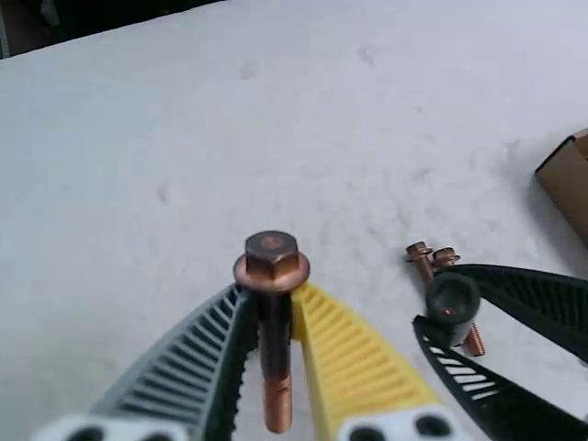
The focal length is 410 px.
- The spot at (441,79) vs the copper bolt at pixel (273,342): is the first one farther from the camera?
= Yes
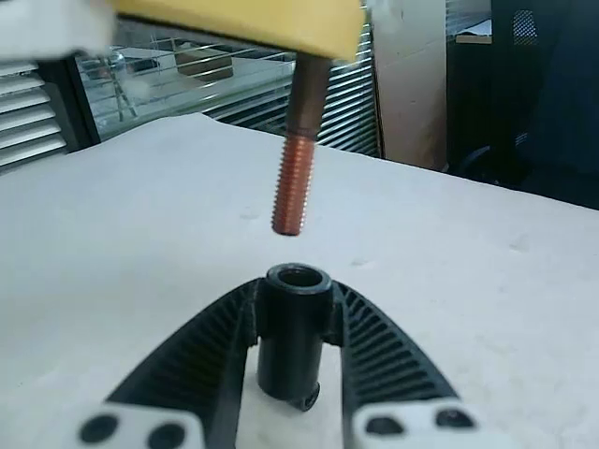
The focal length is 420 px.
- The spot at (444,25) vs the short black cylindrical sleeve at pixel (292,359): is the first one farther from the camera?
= Yes
